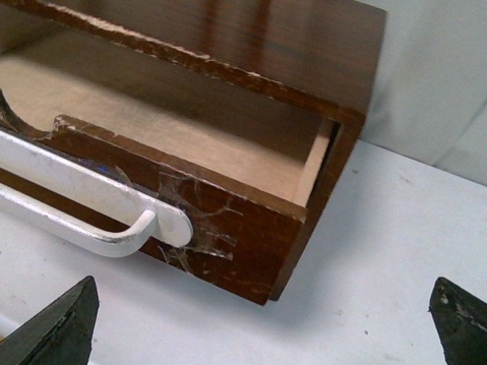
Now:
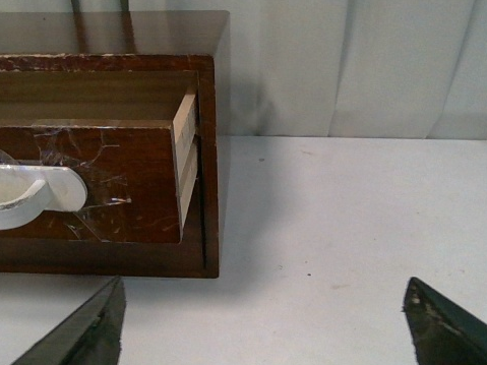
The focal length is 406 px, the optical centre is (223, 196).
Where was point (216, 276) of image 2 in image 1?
[275, 298]
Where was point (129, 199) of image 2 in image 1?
[230, 256]
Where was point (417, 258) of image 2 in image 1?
hidden
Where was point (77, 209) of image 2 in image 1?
[177, 246]
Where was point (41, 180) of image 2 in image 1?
[151, 212]
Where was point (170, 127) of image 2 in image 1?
[303, 220]
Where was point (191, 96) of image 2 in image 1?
[324, 140]
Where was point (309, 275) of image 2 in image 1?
[366, 333]
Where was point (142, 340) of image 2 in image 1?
[189, 343]
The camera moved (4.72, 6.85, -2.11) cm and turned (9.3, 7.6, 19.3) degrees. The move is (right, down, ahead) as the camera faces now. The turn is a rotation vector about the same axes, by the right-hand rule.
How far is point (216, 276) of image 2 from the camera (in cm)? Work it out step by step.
Match in image 1: (275, 298)
Lens distortion: small
Without the rotation = (275, 298) rotated by (-9.3, -7.6, -19.3) degrees = (266, 353)
Shift in y = 353 - 276 = 77 px
Pixels from centre = 353 - 196 = 157 px
Depth = (focal length * move down - pixels from centre * move ahead) / shift = (406 * 6.85 - 157 * (-2.11)) / 77 = (2781.1 - (-331.27)) / 77 = 3112.37 / 77 = 40.4 cm
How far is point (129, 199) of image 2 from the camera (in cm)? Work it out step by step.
Match in image 1: (230, 256)
Lens distortion: small
Without the rotation = (230, 256) rotated by (-9.3, -7.6, -19.3) degrees = (208, 328)
Shift in y = 328 - 199 = 129 px
Pixels from centre = 328 - 196 = 132 px
Depth = (focal length * move down - pixels from centre * move ahead) / shift = (406 * 6.85 - 132 * (-2.11)) / 129 = (2781.1 - (-278.52)) / 129 = 3059.62 / 129 = 23.7 cm
